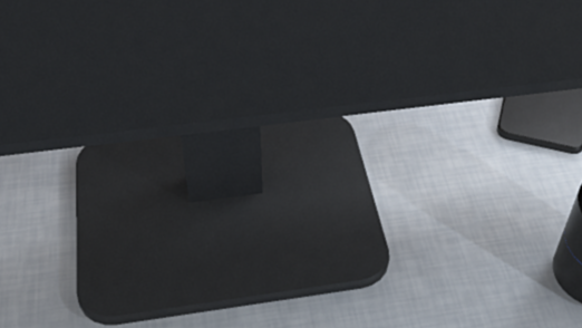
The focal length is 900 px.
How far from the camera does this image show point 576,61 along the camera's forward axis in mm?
611

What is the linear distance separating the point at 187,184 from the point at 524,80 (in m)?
0.252

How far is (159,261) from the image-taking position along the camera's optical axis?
2.091 feet

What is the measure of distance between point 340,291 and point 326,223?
0.055m

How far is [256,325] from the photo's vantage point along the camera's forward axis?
61.5 centimetres

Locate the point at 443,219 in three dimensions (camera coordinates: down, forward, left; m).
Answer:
(0.042, 0.674, -0.115)

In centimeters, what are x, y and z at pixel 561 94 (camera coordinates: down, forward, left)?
(-5.9, 75.1, -23.0)

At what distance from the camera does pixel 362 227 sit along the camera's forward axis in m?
0.657

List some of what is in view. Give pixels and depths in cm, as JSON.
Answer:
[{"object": "monitor", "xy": [225, 37], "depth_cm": 54.4}]

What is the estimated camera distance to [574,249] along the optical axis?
594 millimetres

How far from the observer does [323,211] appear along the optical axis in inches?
26.24

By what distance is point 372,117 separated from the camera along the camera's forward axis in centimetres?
74.4

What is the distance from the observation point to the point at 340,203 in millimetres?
671
